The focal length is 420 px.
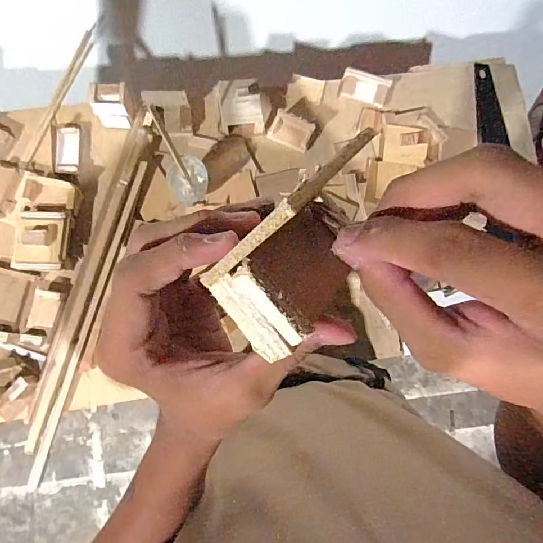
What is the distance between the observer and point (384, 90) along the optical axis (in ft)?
2.496

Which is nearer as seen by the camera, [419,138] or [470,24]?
[419,138]

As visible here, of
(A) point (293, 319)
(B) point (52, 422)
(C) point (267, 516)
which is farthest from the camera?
(B) point (52, 422)

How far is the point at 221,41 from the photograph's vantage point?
114.9 centimetres

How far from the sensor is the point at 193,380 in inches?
7.94

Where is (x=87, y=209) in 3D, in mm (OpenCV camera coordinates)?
(-321, -108, 717)

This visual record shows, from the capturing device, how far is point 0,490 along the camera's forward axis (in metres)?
1.358

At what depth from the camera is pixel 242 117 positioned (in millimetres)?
705

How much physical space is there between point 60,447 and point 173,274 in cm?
151.1

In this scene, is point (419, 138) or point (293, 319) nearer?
point (293, 319)

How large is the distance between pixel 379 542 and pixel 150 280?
187 mm

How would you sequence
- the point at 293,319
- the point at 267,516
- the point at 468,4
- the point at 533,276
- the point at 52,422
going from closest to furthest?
the point at 533,276 → the point at 293,319 → the point at 267,516 → the point at 52,422 → the point at 468,4

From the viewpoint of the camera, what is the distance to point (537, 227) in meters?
0.140

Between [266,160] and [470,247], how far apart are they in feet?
2.186

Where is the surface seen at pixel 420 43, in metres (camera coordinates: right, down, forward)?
(0.427, -0.659, 1.187)

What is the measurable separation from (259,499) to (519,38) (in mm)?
1421

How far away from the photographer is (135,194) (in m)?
0.712

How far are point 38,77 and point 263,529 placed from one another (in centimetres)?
132.2

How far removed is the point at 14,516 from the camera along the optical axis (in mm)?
1365

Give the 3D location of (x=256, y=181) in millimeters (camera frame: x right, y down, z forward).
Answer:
(-27, -163, 742)

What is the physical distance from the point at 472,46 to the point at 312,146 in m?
0.807

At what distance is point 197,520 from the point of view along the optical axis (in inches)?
11.75

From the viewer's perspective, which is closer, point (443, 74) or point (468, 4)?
point (443, 74)
